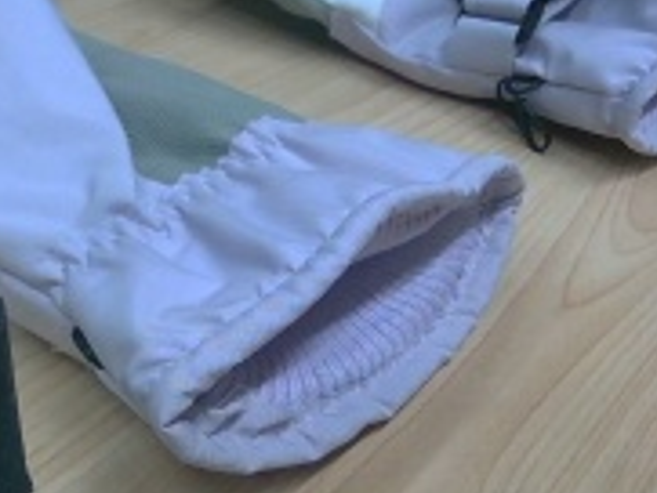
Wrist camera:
Q: Please tell me the depth of the point located at x=161, y=215 as seen from the camera. A rough figure will do. Write numbers in words.
A: One hundred sixty-five millimetres
Q: Need to know the nearer one: the spot at pixel x=629, y=27 or the spot at pixel x=237, y=172.
A: The spot at pixel x=237, y=172
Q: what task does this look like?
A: probably handling or sorting gloves
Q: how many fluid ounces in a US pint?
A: There are 16 US fluid ounces in a US pint.
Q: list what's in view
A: two pale lavender gloves, black cord, wood-grain surface
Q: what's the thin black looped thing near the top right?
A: It's a black cord attached to one of the pale items.
